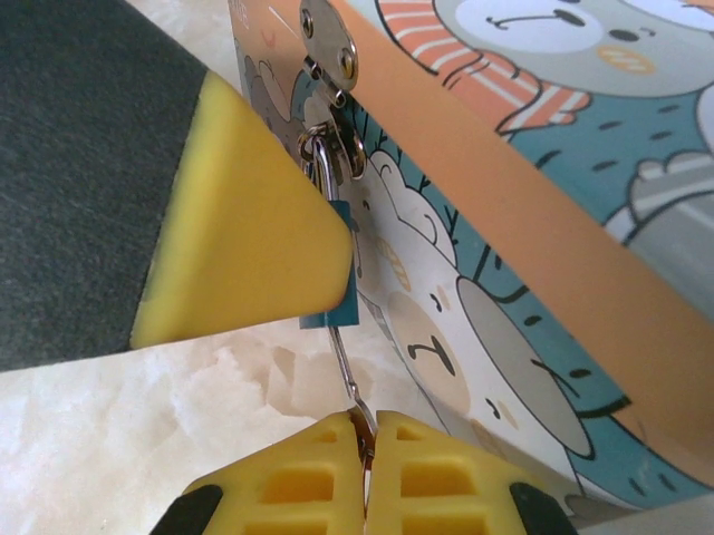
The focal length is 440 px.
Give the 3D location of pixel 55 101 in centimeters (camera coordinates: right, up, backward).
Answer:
(-3.3, 1.9, -4.7)

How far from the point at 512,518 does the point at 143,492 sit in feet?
0.452

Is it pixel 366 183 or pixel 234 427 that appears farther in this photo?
pixel 234 427

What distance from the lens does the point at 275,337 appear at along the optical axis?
6.47 inches

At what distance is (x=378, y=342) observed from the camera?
0.507 feet

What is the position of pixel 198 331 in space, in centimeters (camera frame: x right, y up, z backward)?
(-2.0, -0.8, -5.6)

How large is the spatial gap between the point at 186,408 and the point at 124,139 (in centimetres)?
13.1

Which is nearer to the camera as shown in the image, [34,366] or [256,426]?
[34,366]

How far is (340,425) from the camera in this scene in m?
0.083

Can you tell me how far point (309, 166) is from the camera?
99mm

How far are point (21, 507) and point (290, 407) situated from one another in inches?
4.07

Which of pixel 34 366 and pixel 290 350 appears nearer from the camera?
pixel 34 366

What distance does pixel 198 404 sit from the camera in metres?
0.159

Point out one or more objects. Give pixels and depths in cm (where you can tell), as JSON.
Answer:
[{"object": "key", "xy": [344, 357]}, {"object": "tin box", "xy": [536, 223]}, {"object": "padlock", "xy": [350, 293], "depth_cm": 8.4}]

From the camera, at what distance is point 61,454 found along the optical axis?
16.1 centimetres

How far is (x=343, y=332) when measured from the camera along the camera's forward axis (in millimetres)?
159

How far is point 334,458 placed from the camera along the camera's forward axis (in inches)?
2.80

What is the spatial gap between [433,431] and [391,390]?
2.57 inches
